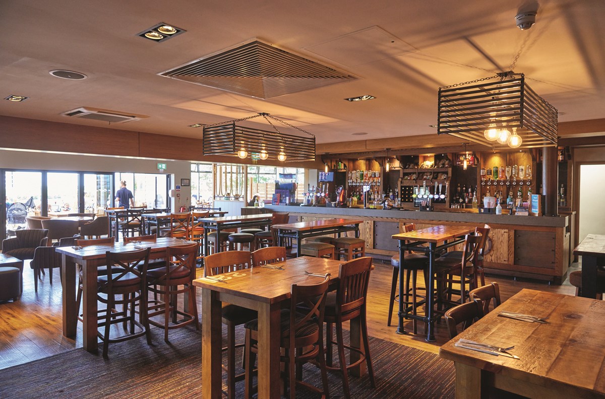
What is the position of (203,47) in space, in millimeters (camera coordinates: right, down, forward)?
(-837, -1288, 3354)

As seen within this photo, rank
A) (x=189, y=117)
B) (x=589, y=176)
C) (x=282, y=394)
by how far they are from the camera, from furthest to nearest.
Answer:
(x=589, y=176) > (x=189, y=117) > (x=282, y=394)

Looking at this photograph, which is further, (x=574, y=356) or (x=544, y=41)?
(x=544, y=41)

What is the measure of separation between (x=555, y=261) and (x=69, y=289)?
7.27m

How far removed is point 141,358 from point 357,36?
3.50m

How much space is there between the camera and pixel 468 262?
480cm

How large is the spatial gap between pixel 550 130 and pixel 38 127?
25.8 ft

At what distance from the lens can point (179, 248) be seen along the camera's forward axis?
14.3 ft

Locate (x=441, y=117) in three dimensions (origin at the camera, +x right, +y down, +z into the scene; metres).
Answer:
(1.45, -0.85, 4.13)

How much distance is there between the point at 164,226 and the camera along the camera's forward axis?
345 inches

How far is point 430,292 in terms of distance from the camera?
13.9ft

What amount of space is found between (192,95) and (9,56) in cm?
199

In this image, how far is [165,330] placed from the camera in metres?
4.27

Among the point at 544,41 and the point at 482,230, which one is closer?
the point at 544,41

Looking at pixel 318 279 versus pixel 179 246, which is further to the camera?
pixel 179 246

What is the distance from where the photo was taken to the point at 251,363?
9.72 ft

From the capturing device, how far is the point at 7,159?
1136 centimetres

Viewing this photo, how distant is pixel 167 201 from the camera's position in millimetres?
16094

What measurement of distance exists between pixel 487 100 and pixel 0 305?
674cm

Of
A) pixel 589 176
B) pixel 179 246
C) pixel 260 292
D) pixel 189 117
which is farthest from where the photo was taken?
pixel 589 176

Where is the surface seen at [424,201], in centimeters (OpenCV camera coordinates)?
(270, 4, 882)

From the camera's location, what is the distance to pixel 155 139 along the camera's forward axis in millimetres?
8602

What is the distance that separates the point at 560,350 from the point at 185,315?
3.87m
